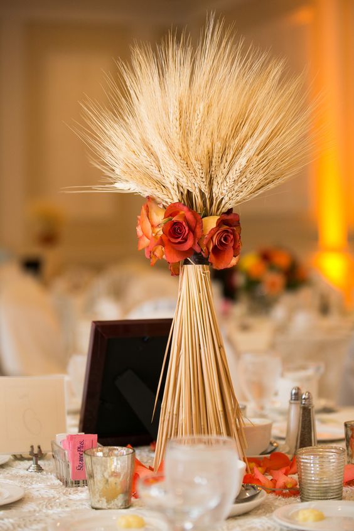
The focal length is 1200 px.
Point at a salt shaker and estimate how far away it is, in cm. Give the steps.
Pixel: (293, 420)
Endpoints: (290, 454), (296, 386)
Size in pixels = √((296 - 290)² + (454 - 386)²) = 68 px
Physical size ≈ 10.1 cm
Depth = focal length × physical size / size in pixels = 1200 × 10.1 / 68 = 178.2 cm
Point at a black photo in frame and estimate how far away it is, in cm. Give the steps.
Pixel: (124, 380)
Endpoints: (113, 444), (134, 320)
Size in pixels = √((134 - 113)² + (444 - 320)²) = 126 px
Physical size ≈ 18.8 cm
Depth = focal length × physical size / size in pixels = 1200 × 18.8 / 126 = 179.0 cm
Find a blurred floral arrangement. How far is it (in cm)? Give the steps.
Pixel: (270, 272)
Endpoints: (237, 273), (307, 271)
Size in pixels = √((307 - 237)² + (273 - 271)²) = 70 px
Physical size ≈ 26.1 cm
Depth = focal length × physical size / size in pixels = 1200 × 26.1 / 70 = 447.4 cm
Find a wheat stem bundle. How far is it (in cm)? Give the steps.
Pixel: (208, 170)
Endpoints: (195, 430), (211, 19)
Size in pixels = √((211 - 195)² + (430 - 19)²) = 411 px
Physical size ≈ 54.0 cm
Depth = focal length × physical size / size in pixels = 1200 × 54.0 / 411 = 157.7 cm
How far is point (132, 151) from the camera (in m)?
1.58
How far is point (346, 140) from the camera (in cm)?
631.1
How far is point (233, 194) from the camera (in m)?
1.57
